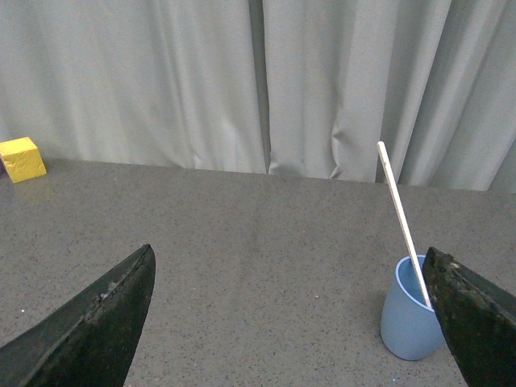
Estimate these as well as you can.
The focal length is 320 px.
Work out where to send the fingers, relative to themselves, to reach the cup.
14.2 centimetres right, 20.1 centimetres down, 14.0 centimetres forward

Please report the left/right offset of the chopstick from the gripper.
13.3 centimetres right

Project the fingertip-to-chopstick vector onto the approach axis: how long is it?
19.1 centimetres

